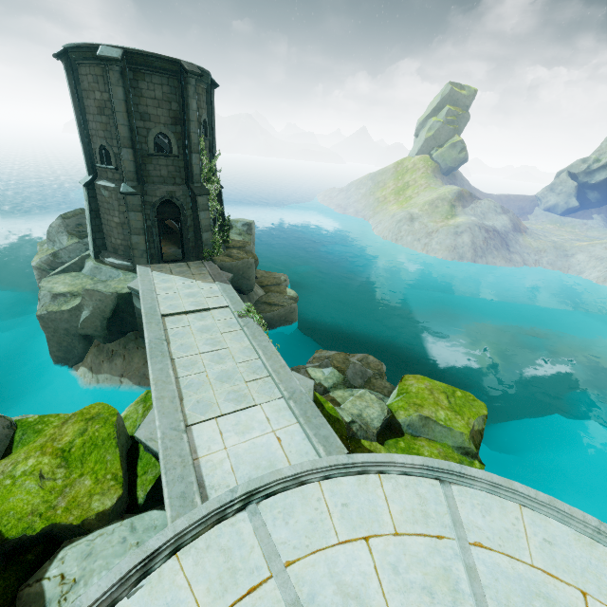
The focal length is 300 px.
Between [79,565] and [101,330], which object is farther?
[101,330]

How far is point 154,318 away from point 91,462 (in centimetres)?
594

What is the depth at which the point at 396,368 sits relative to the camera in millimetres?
29812

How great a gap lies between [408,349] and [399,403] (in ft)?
77.3

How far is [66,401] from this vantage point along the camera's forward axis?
15.3m

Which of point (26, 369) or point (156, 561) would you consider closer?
point (156, 561)

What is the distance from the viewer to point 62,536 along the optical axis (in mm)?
6203

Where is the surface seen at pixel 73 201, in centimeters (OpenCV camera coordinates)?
(-5390, -2389, 7112)

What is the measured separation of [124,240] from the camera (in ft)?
55.9

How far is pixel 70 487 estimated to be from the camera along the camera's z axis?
6816 millimetres

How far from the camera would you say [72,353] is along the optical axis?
1634 cm

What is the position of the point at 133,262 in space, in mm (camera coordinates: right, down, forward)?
(-9431, -2285, 16812)

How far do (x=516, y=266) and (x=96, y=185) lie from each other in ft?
155

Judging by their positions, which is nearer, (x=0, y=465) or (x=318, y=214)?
(x=0, y=465)

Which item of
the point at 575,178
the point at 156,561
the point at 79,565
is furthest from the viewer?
the point at 575,178

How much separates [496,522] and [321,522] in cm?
382

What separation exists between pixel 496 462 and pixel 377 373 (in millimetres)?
7011

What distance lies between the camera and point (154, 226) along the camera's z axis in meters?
16.7

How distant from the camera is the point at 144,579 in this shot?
17.0 feet

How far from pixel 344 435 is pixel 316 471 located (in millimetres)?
2797

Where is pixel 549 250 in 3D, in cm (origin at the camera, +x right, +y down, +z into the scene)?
(3492, -747, 4306)

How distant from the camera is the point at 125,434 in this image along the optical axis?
324 inches

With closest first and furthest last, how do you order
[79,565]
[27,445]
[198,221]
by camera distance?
[79,565] → [27,445] → [198,221]
